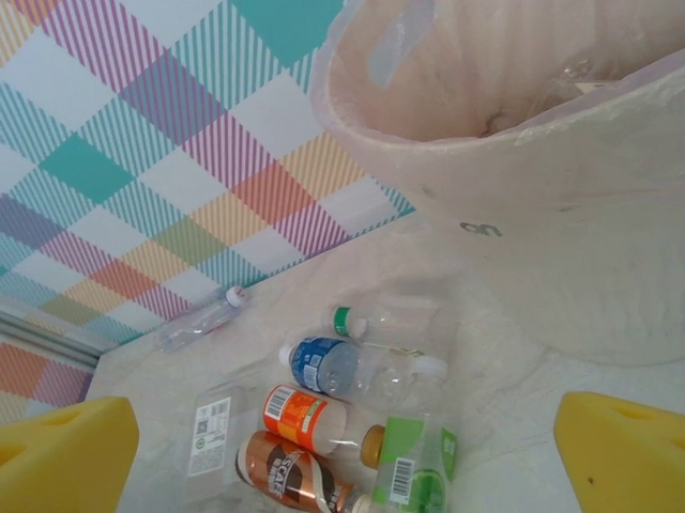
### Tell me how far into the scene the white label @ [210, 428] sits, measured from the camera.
524 mm

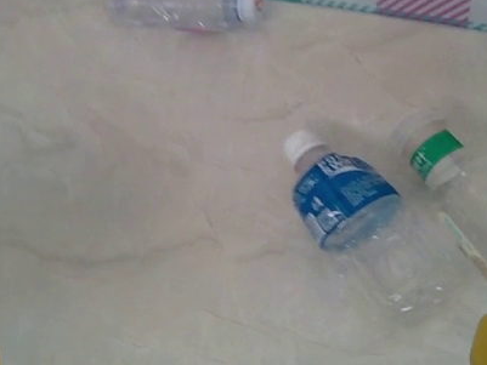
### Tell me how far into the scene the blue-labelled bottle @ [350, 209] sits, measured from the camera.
314 mm

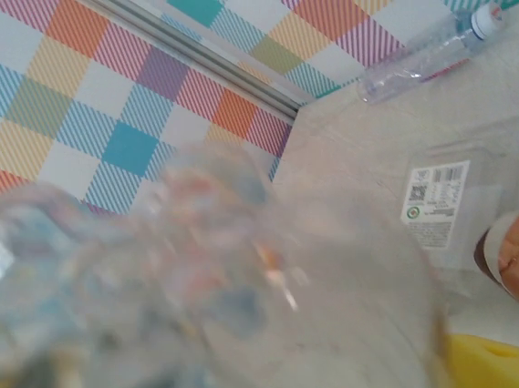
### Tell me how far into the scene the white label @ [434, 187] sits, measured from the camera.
335 mm

